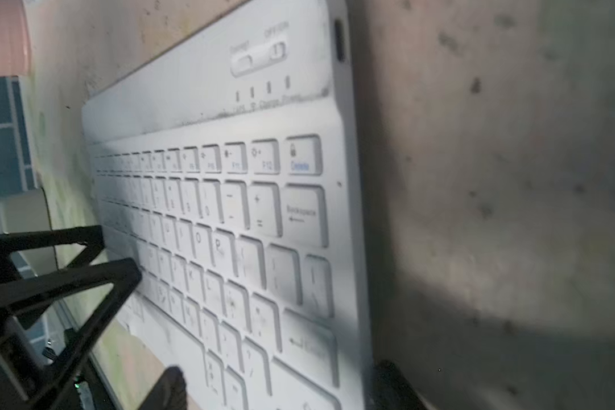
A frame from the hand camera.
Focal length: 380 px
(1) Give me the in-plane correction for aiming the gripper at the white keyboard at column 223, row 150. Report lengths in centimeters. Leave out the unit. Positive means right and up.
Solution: [-1.5, 3.6]
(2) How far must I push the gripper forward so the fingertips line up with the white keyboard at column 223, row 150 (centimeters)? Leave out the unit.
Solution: 4.8
